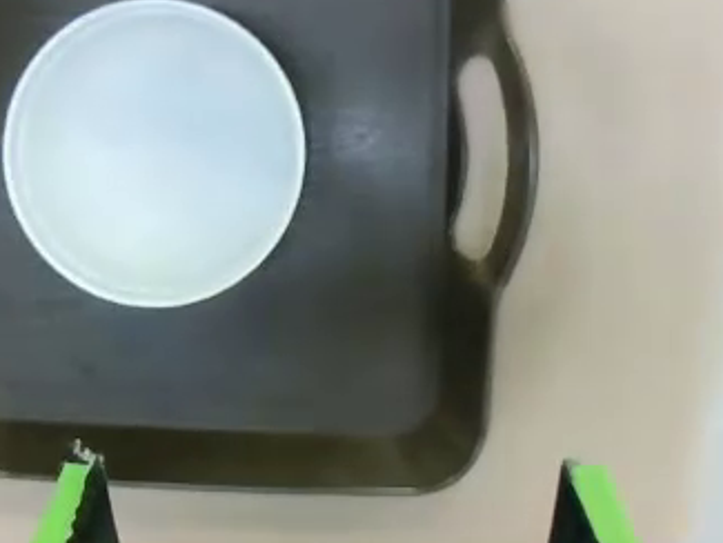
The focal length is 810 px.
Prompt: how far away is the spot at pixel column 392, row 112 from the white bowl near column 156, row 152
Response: 10.0 centimetres.

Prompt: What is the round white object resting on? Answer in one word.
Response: Tray

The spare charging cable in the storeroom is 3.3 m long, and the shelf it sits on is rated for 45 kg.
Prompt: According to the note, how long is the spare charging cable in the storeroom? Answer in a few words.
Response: 3.3 m

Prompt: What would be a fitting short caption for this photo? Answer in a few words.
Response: White dish on a dark tray

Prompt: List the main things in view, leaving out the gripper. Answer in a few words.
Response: White round dish, dark tray, pale surface

